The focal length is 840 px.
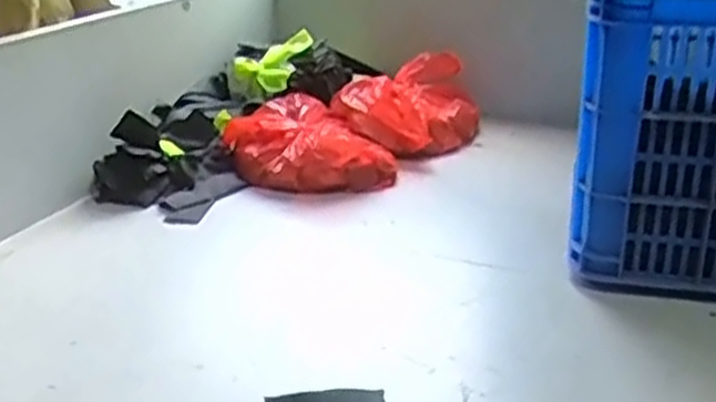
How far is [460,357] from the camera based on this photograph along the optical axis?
80.1 centimetres

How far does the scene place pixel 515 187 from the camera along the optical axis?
1139 millimetres

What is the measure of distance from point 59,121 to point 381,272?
487 mm

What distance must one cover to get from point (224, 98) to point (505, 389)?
0.828 metres

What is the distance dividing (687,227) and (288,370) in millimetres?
424

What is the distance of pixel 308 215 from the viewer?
1094 mm

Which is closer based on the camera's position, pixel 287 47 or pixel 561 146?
pixel 561 146

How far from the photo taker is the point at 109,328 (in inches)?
35.08

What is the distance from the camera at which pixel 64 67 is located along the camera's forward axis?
1.096 m

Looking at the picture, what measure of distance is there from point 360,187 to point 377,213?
11.1 centimetres

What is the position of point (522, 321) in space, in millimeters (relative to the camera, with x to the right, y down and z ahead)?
(171, 125, 868)

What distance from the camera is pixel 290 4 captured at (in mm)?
1717

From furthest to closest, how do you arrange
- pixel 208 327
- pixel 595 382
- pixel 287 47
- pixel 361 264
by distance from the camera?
1. pixel 287 47
2. pixel 361 264
3. pixel 208 327
4. pixel 595 382

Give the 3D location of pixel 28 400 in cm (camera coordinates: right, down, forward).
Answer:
(-29.9, 18.1, 75.7)

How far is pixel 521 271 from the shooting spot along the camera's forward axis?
3.133 ft

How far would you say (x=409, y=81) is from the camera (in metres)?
1.373

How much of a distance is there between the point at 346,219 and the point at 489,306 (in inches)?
9.56

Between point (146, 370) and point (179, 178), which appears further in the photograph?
point (179, 178)

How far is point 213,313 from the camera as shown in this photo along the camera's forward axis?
90.1cm

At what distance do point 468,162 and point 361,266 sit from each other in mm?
382

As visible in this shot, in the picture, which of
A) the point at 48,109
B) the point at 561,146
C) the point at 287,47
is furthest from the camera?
the point at 287,47

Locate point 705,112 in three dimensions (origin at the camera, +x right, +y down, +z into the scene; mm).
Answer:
(332, -85, 802)

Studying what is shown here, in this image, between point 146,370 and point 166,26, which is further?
point 166,26
